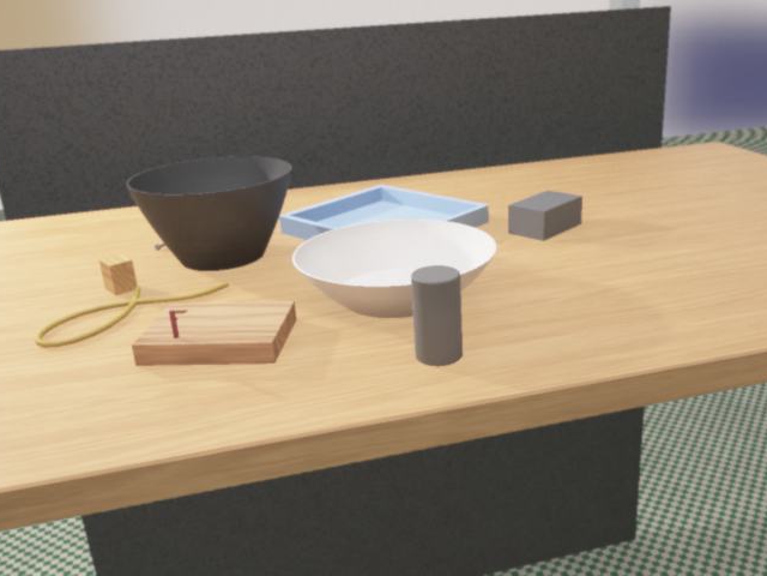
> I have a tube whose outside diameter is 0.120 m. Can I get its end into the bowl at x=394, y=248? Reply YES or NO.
YES
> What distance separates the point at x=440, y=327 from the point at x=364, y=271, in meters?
0.204 m
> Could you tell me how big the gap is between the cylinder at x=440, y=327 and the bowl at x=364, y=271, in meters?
0.021 m
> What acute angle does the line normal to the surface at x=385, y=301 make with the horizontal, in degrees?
42°
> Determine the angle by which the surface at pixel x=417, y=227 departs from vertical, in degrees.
31°
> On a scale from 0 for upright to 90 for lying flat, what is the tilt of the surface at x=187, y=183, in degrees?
20°
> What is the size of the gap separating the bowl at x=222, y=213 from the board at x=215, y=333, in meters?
0.108 m
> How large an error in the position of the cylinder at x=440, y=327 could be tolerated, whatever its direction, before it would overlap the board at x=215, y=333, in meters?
0.108 m
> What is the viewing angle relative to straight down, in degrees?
69°
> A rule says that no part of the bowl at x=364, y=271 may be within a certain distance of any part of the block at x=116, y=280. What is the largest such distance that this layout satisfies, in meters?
0.171 m
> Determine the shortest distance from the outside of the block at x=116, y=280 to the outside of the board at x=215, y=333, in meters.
0.104 m
